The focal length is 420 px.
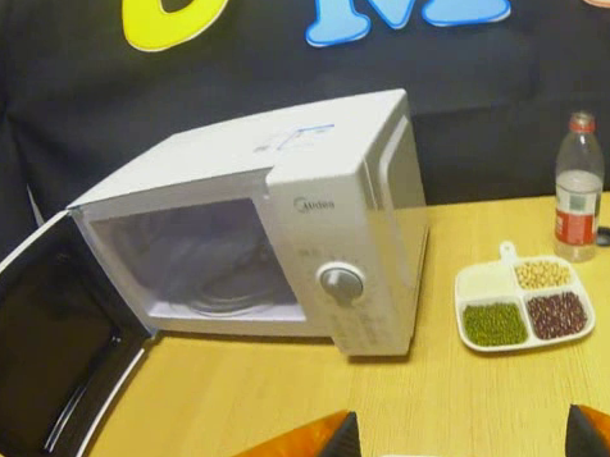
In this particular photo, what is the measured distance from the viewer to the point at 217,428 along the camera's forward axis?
417 mm

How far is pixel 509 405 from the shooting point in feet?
1.035

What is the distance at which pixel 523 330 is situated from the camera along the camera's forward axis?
37.8 centimetres

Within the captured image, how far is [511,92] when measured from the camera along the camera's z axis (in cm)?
59.4

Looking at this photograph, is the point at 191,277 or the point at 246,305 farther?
the point at 191,277

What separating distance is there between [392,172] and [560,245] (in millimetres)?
266

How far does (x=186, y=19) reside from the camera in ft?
2.191

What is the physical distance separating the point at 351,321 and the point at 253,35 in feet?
1.938

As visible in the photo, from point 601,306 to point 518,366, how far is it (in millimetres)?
142

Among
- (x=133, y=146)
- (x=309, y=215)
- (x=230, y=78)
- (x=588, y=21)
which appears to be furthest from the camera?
(x=133, y=146)

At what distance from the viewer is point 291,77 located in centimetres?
69.9

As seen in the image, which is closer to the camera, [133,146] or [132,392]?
[132,392]

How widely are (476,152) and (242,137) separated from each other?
408mm

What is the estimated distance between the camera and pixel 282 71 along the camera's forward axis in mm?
697

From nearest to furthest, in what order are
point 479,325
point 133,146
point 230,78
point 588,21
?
point 479,325 < point 588,21 < point 230,78 < point 133,146

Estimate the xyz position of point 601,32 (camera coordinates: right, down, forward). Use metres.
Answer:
(0.453, -0.394, 0.482)

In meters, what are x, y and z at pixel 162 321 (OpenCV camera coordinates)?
(-0.225, 0.149, 0.579)

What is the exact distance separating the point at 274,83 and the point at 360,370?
56.2 cm

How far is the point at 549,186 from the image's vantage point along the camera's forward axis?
64.1 cm

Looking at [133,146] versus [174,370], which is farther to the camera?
[133,146]

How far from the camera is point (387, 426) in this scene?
1.140ft

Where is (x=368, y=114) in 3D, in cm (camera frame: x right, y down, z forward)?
(6.7, -15.0, 46.0)

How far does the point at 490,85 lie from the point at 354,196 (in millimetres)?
457
